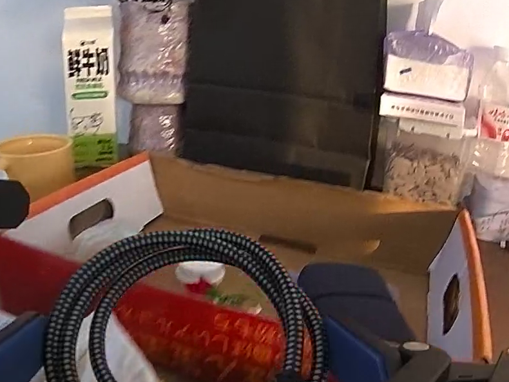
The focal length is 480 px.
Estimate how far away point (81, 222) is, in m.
0.415
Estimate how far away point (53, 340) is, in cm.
12.1
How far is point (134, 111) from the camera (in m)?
0.709
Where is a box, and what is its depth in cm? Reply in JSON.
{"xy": [88, 70], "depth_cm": 64.9}
